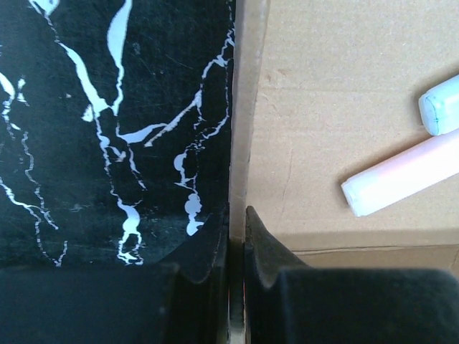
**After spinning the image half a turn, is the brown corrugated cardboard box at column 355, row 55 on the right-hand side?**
No.

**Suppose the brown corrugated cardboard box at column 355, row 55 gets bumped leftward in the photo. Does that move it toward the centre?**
Yes.

